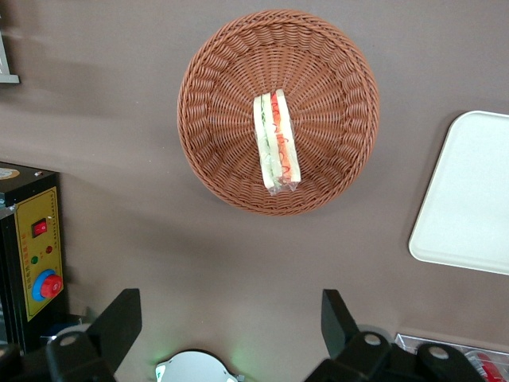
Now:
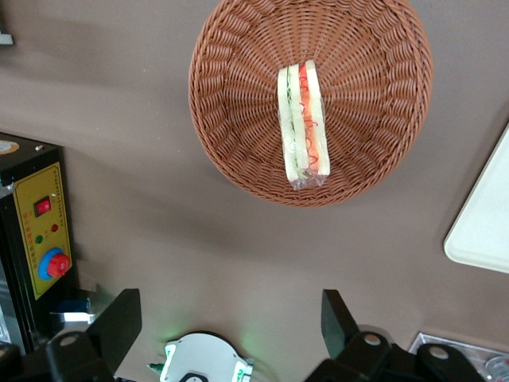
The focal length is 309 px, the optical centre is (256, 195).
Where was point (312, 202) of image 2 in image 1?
[289, 211]
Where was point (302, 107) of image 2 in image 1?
[275, 127]
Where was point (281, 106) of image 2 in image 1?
[257, 126]
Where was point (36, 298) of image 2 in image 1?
[29, 319]
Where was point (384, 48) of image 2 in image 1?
[339, 79]
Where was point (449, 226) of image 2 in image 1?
[411, 228]
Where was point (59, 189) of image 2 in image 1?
[54, 212]
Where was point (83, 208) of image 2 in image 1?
[77, 231]
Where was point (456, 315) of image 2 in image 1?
[428, 313]
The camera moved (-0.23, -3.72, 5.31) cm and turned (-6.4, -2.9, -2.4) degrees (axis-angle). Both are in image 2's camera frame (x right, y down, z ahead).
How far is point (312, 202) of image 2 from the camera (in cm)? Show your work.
In image 1: (289, 211)
Lens distortion: small
With the camera's turn undone = (289, 211) rotated by (6.4, 2.9, 2.4) degrees = (305, 178)
Disparity in y = 178 - 202 = -24 px
Pixels from centre = 178 - 195 = -17 px
Depth = (focal length * move down - pixels from centre * move ahead) / disparity = (309 * (-3.72) - (-17) * 5.31) / (-24) = (-1149.48 - (-90.27)) / (-24) = -1059.21 / (-24) = 44.1 cm
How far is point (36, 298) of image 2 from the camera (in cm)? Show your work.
In image 1: (29, 319)
Lens distortion: small
With the camera's turn undone = (29, 319) rotated by (6.4, 2.9, 2.4) degrees = (56, 269)
Disparity in y = 269 - 298 = -29 px
Pixels from centre = 269 - 195 = 74 px
Depth = (focal length * move down - pixels from centre * move ahead) / disparity = (309 * (-3.72) - 74 * 5.31) / (-29) = (-1149.48 - 392.94) / (-29) = -1542.42 / (-29) = 53.2 cm
